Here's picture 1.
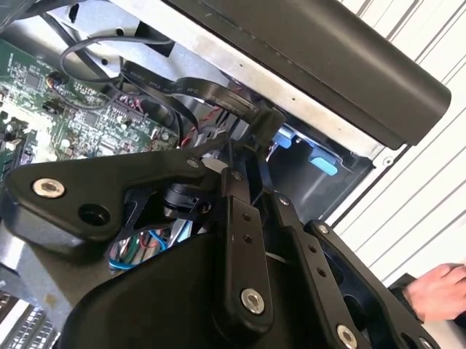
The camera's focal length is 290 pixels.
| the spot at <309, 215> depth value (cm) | 18.8 |
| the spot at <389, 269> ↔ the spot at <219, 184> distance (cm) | 40.6 |
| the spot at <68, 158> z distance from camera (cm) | 30.6 |
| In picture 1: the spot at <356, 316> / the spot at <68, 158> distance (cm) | 30.9 |
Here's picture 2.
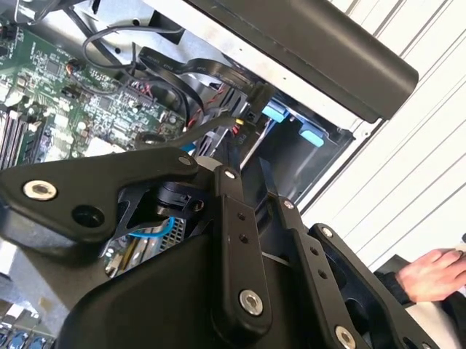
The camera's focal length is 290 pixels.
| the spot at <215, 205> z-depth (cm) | 10.1 |
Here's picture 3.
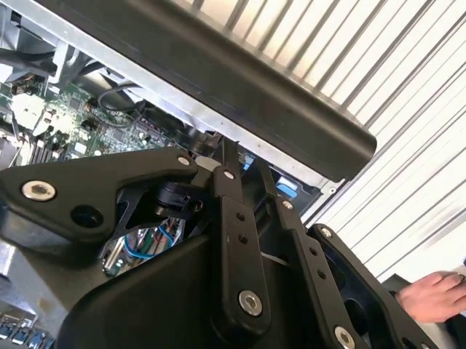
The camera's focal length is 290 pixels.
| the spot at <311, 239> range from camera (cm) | 10.3 |
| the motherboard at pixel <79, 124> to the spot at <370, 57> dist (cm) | 34.4 |
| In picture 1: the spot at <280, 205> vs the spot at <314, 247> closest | spot at <314, 247> |
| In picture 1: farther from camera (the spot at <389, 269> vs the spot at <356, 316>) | spot at <389, 269> |
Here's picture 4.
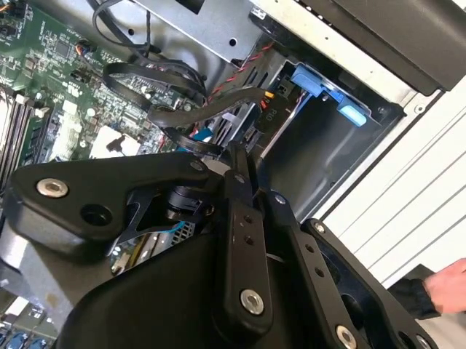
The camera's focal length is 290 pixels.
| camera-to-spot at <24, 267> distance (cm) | 6.7 |
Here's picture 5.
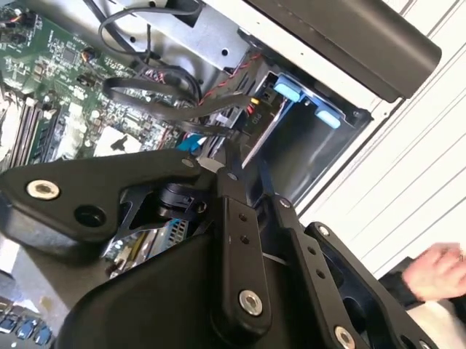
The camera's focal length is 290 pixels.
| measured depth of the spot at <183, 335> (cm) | 5.9 |
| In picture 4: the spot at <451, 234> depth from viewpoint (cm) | 39.1 |
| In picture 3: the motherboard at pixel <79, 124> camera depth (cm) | 35.2 |
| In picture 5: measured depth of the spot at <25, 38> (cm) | 29.5 |
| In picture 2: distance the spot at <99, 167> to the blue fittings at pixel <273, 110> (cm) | 11.6 |
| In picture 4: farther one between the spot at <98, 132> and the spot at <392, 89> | spot at <98, 132> |
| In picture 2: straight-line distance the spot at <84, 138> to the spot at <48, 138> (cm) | 4.3 |
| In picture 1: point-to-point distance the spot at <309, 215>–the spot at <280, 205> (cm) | 7.7 |
